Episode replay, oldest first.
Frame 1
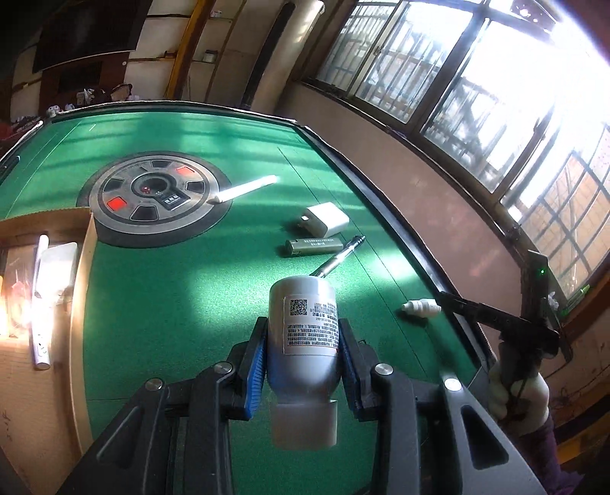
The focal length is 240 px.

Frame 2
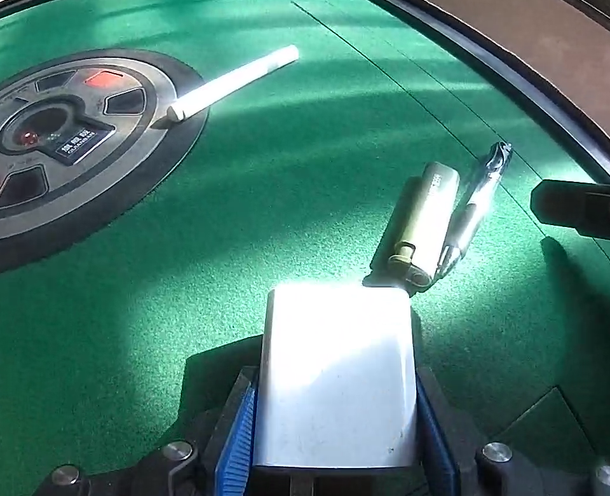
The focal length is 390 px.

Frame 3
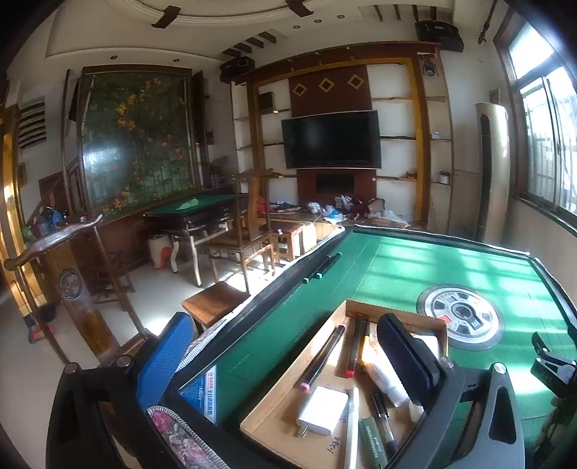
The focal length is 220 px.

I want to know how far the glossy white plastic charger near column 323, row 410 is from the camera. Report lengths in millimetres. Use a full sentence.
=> From the viewpoint of this photo, the glossy white plastic charger near column 323, row 410 is 209 mm away.
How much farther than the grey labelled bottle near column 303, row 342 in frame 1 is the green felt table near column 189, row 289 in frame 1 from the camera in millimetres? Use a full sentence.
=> The camera's distance to the green felt table near column 189, row 289 in frame 1 is greater than its distance to the grey labelled bottle near column 303, row 342 in frame 1 by 108 mm.
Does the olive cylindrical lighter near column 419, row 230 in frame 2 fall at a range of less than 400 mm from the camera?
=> Yes
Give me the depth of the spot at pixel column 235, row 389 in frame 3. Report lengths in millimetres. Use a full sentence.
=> Along the camera's viewing axis, the spot at pixel column 235, row 389 in frame 3 is 275 mm out.
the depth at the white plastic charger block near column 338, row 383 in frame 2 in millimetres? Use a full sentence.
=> The camera sees the white plastic charger block near column 338, row 383 in frame 2 at a depth of 99 mm.
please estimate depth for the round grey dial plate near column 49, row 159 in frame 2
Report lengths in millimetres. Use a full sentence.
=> Looking through the camera, the round grey dial plate near column 49, row 159 in frame 2 is about 188 mm away.
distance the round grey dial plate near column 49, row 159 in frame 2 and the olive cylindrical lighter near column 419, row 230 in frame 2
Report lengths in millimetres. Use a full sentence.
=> Measured in 3D, the distance from the round grey dial plate near column 49, row 159 in frame 2 to the olive cylindrical lighter near column 419, row 230 in frame 2 is 206 mm.
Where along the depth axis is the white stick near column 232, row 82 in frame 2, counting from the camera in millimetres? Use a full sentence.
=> The camera sees the white stick near column 232, row 82 in frame 2 at a depth of 241 mm.
